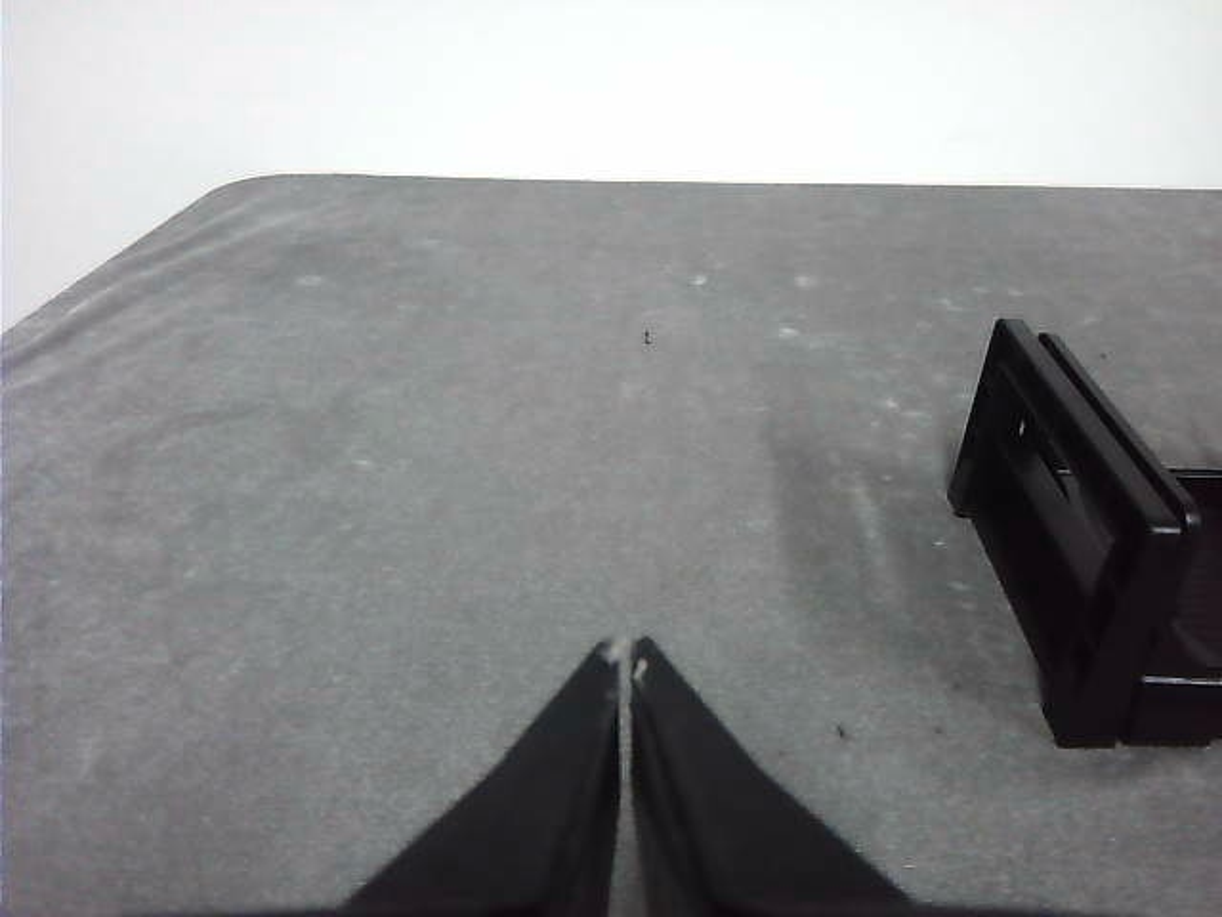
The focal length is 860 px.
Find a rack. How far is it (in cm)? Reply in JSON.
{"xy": [1089, 554], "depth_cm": 24.8}
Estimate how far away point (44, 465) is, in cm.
37.1
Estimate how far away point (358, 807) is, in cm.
23.5
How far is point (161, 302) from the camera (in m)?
0.509
